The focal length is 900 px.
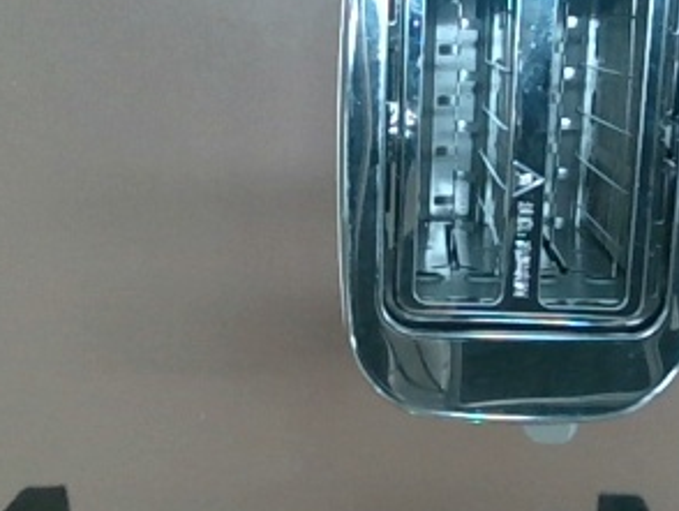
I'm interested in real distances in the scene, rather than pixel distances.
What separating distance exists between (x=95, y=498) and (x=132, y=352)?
106 mm

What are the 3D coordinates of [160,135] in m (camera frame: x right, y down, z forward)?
(-0.109, -0.074, 0.550)

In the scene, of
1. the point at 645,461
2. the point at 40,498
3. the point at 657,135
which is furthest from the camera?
the point at 645,461

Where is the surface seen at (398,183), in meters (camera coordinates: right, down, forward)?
(0.024, -0.030, 0.364)

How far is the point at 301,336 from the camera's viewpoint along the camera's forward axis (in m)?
0.58

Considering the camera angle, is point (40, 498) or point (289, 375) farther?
point (289, 375)

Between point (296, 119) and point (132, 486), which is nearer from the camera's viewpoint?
point (296, 119)

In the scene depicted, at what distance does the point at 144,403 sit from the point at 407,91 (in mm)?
328

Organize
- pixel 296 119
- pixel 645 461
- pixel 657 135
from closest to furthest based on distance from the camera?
pixel 657 135
pixel 296 119
pixel 645 461

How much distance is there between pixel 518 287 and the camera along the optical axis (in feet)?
1.22

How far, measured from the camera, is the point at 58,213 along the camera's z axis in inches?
22.36

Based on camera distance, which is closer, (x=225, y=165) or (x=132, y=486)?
(x=225, y=165)

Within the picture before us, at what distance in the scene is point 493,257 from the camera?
38.3cm

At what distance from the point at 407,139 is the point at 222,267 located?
0.783 feet

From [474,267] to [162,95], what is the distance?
250 mm

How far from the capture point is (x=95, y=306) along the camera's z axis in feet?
1.91

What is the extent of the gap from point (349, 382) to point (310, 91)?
18.7 centimetres

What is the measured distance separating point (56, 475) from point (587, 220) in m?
0.39

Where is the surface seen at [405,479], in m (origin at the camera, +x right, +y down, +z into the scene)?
(0.044, 0.146, 0.596)

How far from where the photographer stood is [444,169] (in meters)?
0.42

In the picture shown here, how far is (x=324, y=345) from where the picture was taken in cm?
57.6

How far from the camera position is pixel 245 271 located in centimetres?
56.8

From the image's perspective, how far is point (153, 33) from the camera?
0.54 metres
